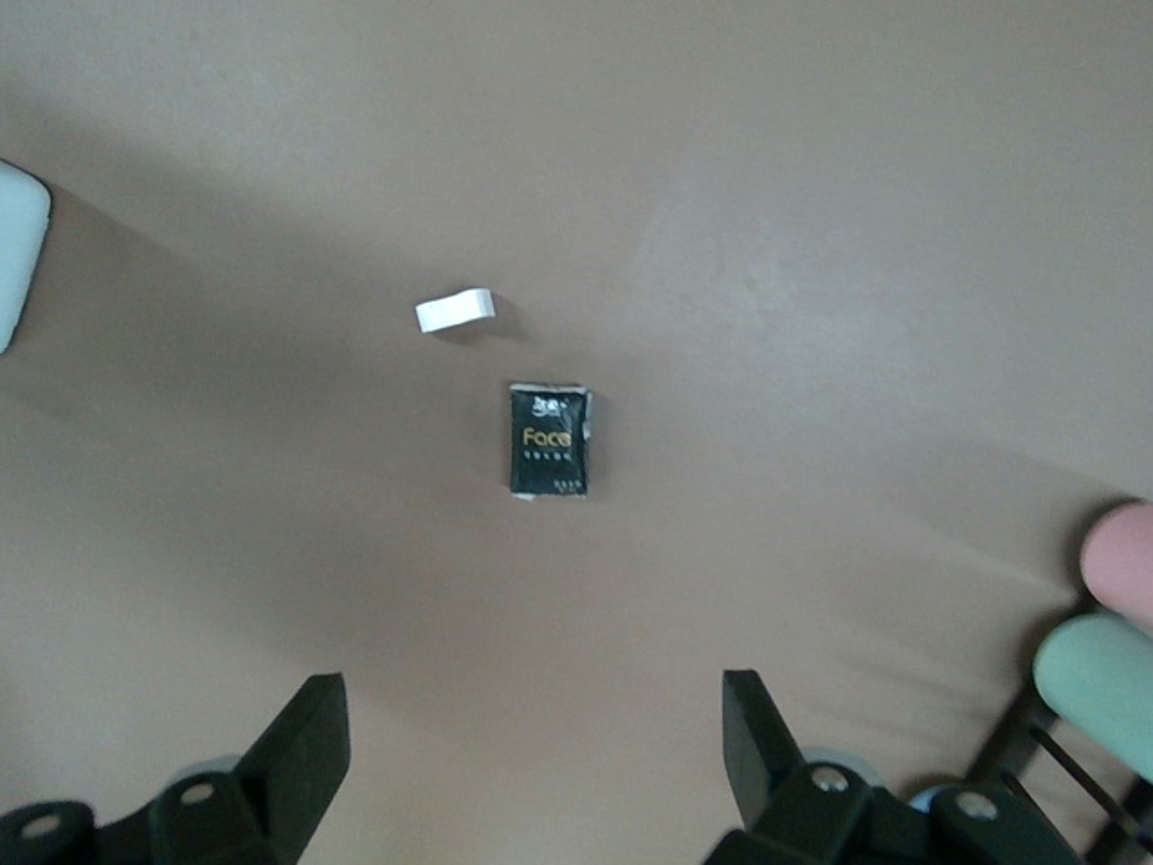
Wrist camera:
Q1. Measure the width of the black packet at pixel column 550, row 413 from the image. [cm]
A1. 4.9 cm

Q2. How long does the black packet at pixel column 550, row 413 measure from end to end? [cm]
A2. 7.3 cm

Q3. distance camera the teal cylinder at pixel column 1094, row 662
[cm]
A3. 43.2 cm

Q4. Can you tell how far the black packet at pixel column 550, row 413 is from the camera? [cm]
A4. 46.2 cm

